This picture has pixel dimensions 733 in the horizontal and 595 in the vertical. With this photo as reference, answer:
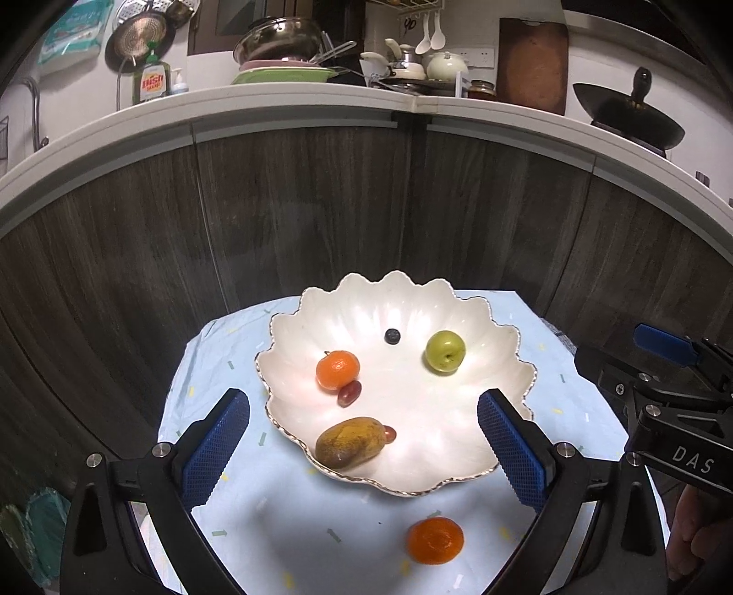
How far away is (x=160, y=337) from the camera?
0.379 meters

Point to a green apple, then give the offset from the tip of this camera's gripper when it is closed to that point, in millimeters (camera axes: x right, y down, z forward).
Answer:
(445, 353), offset (94, 12, 172)

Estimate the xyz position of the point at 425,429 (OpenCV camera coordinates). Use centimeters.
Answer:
(6.5, 12.2, 26.7)

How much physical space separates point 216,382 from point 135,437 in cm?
36.4

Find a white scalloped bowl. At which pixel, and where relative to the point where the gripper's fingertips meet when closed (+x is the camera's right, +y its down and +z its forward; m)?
[458, 302], offset (0.128, -0.046, 0.227)

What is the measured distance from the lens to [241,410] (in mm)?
97

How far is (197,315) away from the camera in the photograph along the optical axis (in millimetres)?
416

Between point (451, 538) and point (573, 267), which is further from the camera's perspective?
point (573, 267)

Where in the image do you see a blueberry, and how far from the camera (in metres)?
[392, 335], 0.360 metres

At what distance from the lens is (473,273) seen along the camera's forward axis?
0.564 m

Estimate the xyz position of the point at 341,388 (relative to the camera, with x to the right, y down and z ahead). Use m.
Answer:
(-0.021, 0.081, 0.286)

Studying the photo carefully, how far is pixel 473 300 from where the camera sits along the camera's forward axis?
346mm

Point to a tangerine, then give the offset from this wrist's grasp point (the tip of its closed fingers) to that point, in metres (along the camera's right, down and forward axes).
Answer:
[338, 370], offset (-0.024, 0.025, 0.148)

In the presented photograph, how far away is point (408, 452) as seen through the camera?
245 mm

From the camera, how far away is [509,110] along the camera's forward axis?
0.331 m

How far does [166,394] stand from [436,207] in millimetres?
676

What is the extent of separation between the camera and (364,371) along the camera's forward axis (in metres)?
0.328

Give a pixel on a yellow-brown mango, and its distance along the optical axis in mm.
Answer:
[352,442], 194 mm

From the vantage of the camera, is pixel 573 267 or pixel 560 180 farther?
pixel 573 267

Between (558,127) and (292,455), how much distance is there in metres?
0.564

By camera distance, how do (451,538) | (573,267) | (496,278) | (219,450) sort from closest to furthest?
(219,450) < (451,538) < (573,267) < (496,278)

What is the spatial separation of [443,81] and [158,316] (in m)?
1.065

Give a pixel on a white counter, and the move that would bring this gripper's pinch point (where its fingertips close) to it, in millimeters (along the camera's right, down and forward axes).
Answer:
(293,99), offset (-100, -346, 188)
